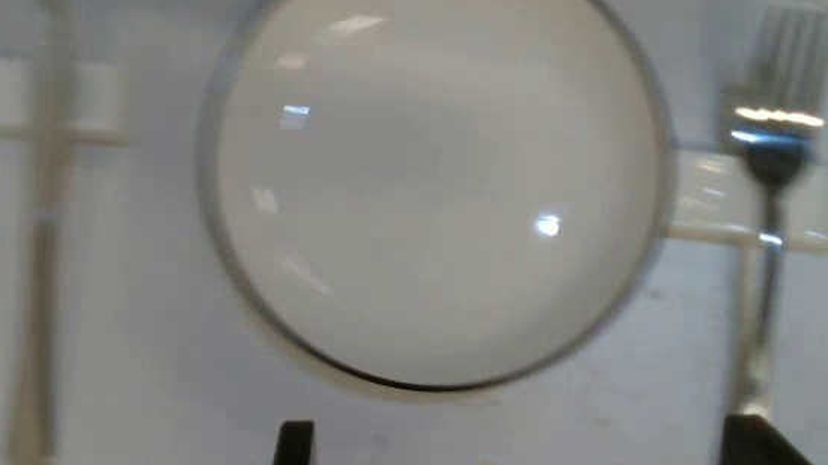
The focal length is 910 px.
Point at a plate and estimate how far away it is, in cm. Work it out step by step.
Position in the image: (434, 164)
Opposite edges: (256, 18), (616, 310)
Size in the image = sqrt((616 - 256)**2 + (310 - 18)**2) = 464 px
True size ~ 19.1 cm
Distance = focal length * true size / size in the image = 910 * 19.1 / 464 = 37.5 cm
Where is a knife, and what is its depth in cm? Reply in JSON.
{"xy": [45, 211], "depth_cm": 40.9}
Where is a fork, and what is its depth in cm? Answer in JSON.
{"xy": [768, 179], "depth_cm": 36.5}
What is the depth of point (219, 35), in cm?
40.9
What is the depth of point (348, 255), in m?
0.39
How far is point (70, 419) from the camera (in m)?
0.40
